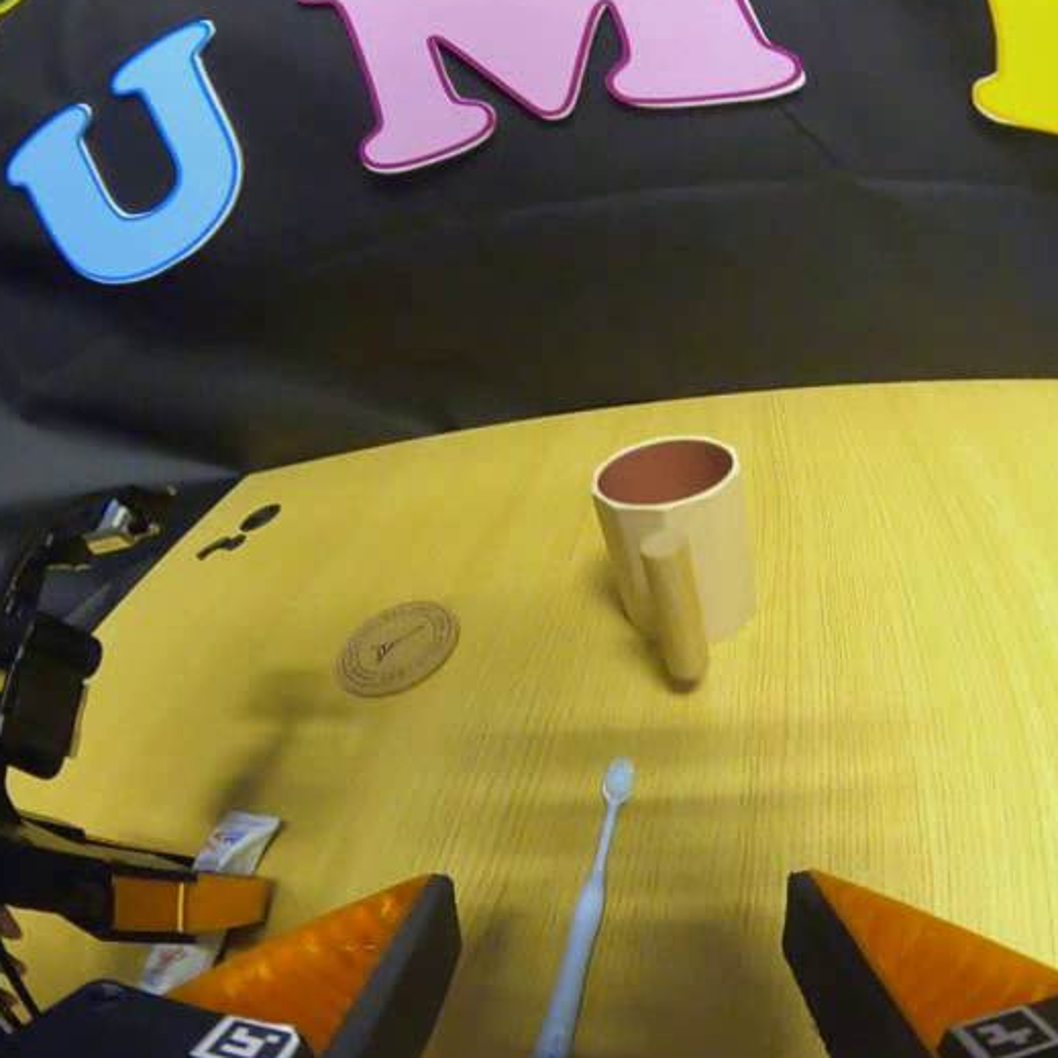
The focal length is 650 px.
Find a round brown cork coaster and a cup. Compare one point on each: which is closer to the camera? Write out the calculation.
Round brown cork coaster: at (404, 641), depth ~ 42.2 cm
Cup: at (649, 478), depth ~ 35.9 cm
Depths: 35.9 < 42.2
Closer to the camera: cup
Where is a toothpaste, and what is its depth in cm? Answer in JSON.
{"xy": [257, 828], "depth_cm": 30.1}
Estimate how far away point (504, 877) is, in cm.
26.6
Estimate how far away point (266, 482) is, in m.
0.75
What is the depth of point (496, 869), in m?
0.27
